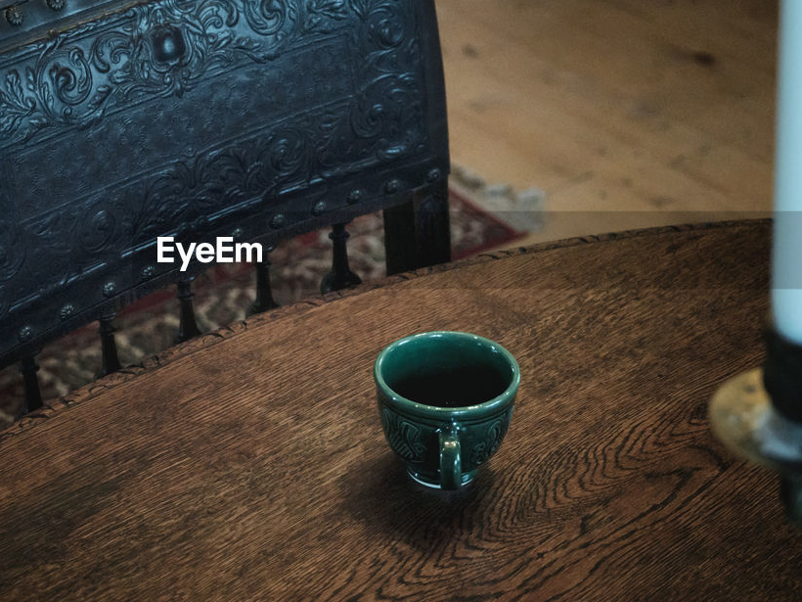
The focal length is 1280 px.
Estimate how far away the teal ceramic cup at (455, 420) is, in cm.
74.4
